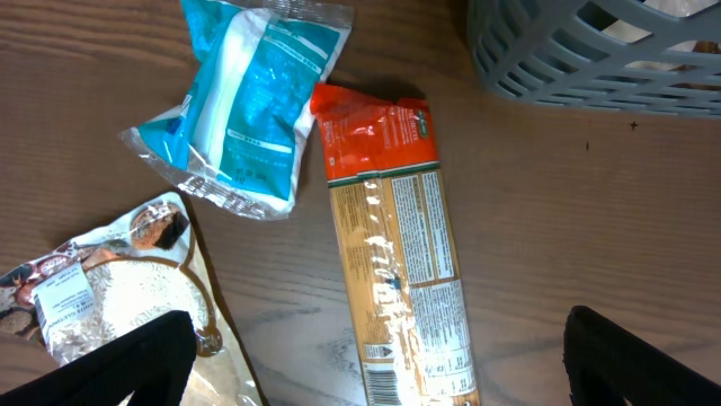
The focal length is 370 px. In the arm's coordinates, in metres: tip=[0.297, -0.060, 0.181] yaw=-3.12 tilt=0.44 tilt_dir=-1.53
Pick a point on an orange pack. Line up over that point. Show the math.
Orange pack: at (399, 258)
Where the gripper would land: (364, 248)
Error right in the image ≈ 0.024 m
Error up in the image ≈ -0.007 m
Image right, in the arm's axes = (cos(yaw), sin(yaw)) = (cos(-3.12), sin(-3.12)) = (-1.000, -0.022)
Image up, in the arm's axes = (-sin(yaw), cos(yaw)) = (0.022, -1.000)
Move = error right · image right + error up · image up = 0.024 · (-1.000, -0.022) + (-0.007) · (0.022, -1.000) = (-0.024, 0.006) m
New position = tip + move = (0.297, -0.060) + (-0.024, 0.006) = (0.273, -0.054) m
Distance to move = √((-0.024)² + 0.006²) = 0.025 m
Lined up before the move (within 0.02 m)? 0.025 ≥ 0.02, so no
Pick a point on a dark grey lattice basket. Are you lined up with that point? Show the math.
Dark grey lattice basket: at (552, 62)
Where the gripper would land: (364, 248)
Error right in the image ≈ 0.085 m
Error up in the image ≈ 0.097 m
Image right, in the arm's axes = (cos(yaw), sin(yaw)) = (cos(-3.12), sin(-3.12)) = (-1.000, -0.022)
Image up, in the arm's axes = (-sin(yaw), cos(yaw)) = (0.022, -1.000)
Move = error right · image right + error up · image up = 0.085 · (-1.000, -0.022) + 0.097 · (0.022, -1.000) = (-0.083, -0.099) m
New position = tip + move = (0.297, -0.060) + (-0.083, -0.099) = (0.214, -0.159) m
Distance to move = √((-0.083)² + (-0.099)²) = 0.129 m
Lined up (within 0.02 m)? 0.129 ≥ 0.02, so no
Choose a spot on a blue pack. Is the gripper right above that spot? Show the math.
Blue pack: at (223, 144)
Where the gripper would land: (364, 248)
Error right in the image ≈ -0.089 m
Error up in the image ≈ 0.068 m
Image right, in the arm's axes = (cos(yaw), sin(yaw)) = (cos(-3.12), sin(-3.12)) = (-1.000, -0.022)
Image up, in the arm's axes = (-sin(yaw), cos(yaw)) = (0.022, -1.000)
Move = error right · image right + error up · image up = -0.089 · (-1.000, -0.022) + 0.068 · (0.022, -1.000) = (0.090, -0.066) m
New position = tip + move = (0.297, -0.060) + (0.090, -0.066) = (0.387, -0.126) m
Distance to move = √(0.090² + (-0.066)²) = 0.112 m
Lined up (within 0.02 m)? 0.112 ≥ 0.02, so no
